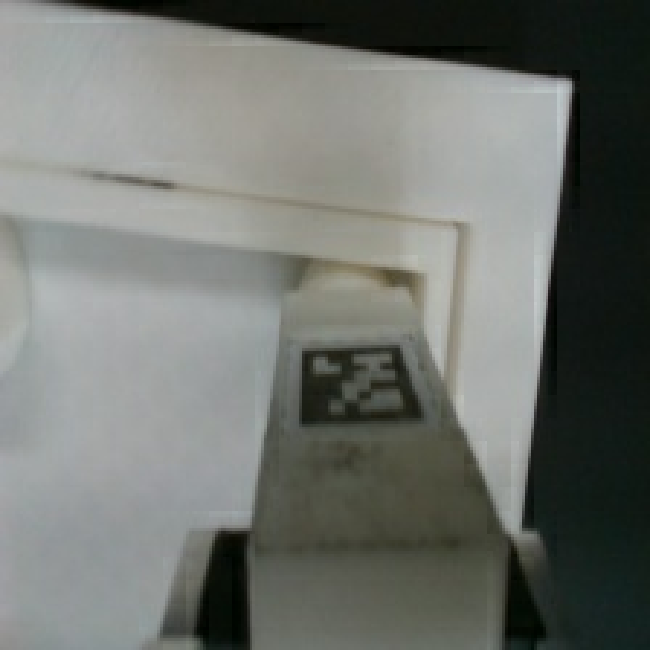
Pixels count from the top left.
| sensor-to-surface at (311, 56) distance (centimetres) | 10.4 |
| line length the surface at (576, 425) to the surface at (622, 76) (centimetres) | 6.1 |
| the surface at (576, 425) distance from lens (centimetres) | 14.8 |
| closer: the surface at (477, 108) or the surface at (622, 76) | surface at (477, 108) |
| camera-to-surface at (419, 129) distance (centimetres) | 10.7 |
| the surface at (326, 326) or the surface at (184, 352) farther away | surface at (184, 352) |
